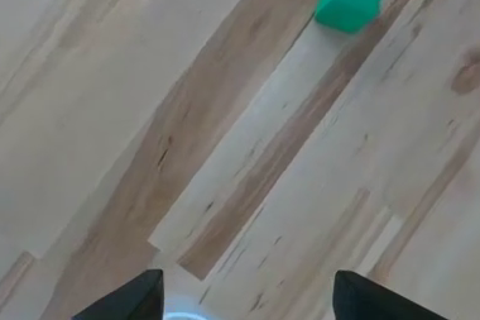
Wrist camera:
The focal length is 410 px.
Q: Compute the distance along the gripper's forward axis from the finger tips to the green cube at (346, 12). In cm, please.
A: 17.7 cm
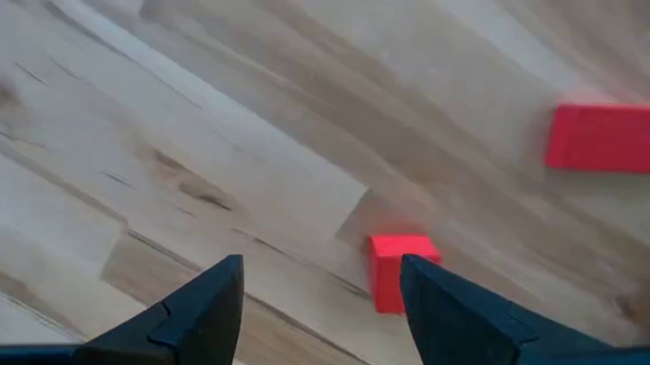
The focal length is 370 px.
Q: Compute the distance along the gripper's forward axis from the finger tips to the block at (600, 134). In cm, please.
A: 7.7 cm
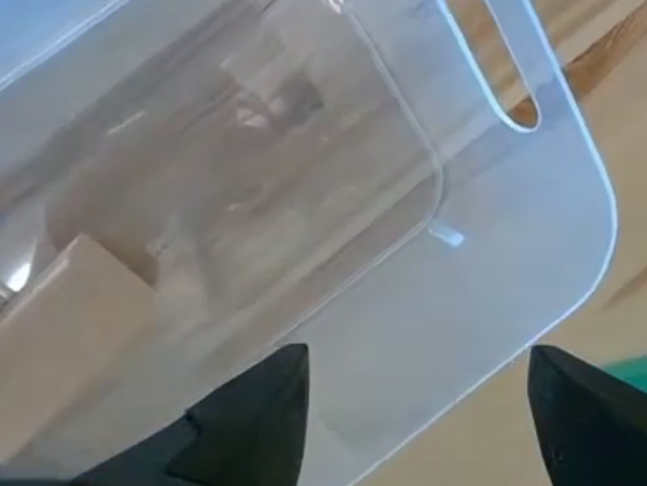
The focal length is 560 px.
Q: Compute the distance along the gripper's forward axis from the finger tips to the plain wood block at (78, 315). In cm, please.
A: 5.1 cm
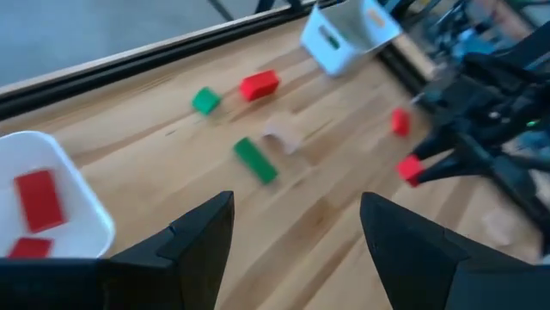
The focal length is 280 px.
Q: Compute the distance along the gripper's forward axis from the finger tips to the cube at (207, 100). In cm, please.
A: 33.0 cm
